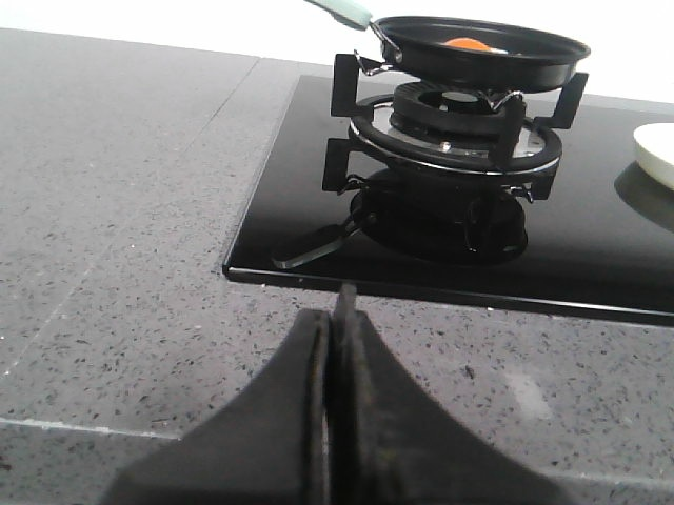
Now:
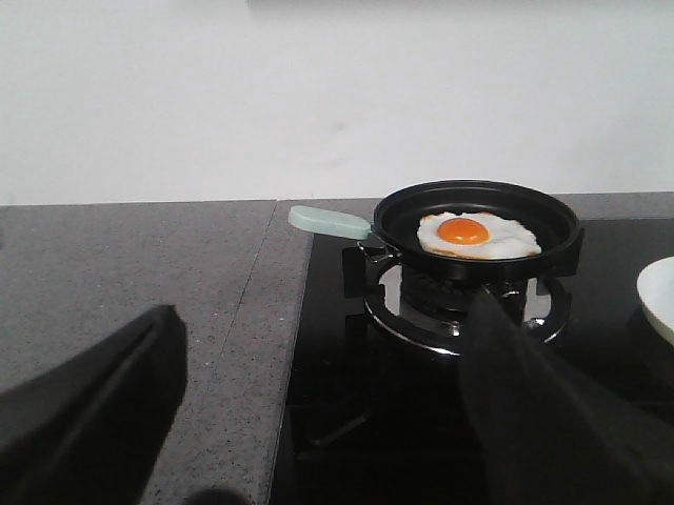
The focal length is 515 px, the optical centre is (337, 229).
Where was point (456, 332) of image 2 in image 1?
[447, 148]
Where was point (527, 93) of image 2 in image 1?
out of view
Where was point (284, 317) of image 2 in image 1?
[263, 130]
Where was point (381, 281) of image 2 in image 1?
[370, 111]
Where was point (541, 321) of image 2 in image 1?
[531, 154]
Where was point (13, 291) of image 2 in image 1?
out of view
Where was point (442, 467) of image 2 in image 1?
[426, 238]
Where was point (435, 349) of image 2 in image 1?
[424, 163]
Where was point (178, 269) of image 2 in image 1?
[148, 85]
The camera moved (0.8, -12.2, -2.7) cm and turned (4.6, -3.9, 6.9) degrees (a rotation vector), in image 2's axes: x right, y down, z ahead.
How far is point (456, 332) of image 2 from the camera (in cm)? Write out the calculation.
Same point in image 1: (447, 148)
Lens distortion: small
Without the rotation = (447, 148) rotated by (-4.6, 3.9, -6.9) degrees = (475, 174)
Shift in y = 174 - 332 = -158 px
Pixels from centre = 174 - 229 = -55 px
Depth = (focal length * move down - pixels from centre * move ahead) / shift = (515 * (-12.2) - (-55) * (-2.7)) / (-158) = (-6283 - 148.5) / (-158) = -6431.5 / (-158) = 40.7 cm
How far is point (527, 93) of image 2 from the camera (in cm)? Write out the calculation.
Same point in image 1: out of view, so can't triangulate
Estimated depth ~ 66.6 cm
